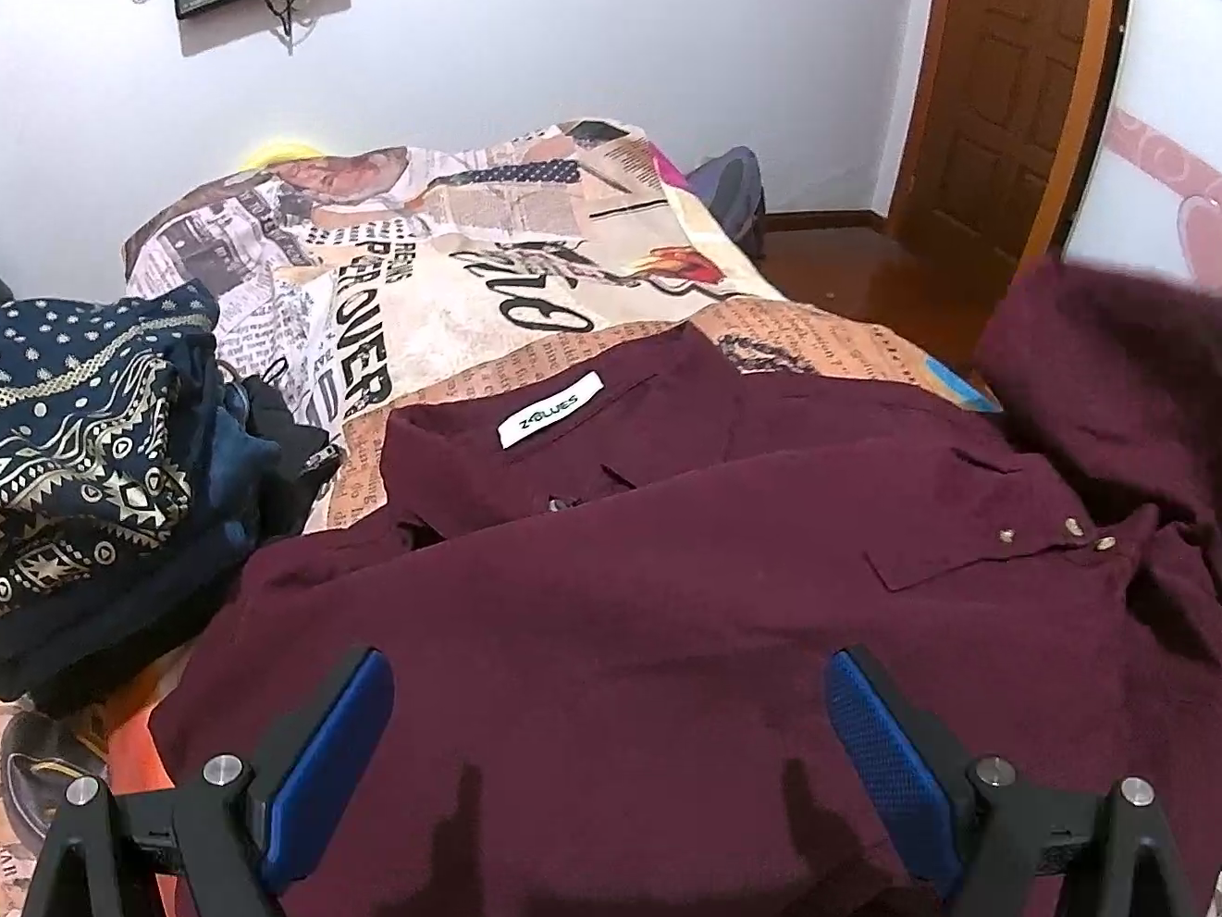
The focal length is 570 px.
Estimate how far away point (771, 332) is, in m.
0.345
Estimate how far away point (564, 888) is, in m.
0.140
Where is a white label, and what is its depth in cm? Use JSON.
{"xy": [549, 411], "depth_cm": 30.2}
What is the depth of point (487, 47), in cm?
104.4
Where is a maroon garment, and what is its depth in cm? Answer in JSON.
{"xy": [610, 808], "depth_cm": 16.0}
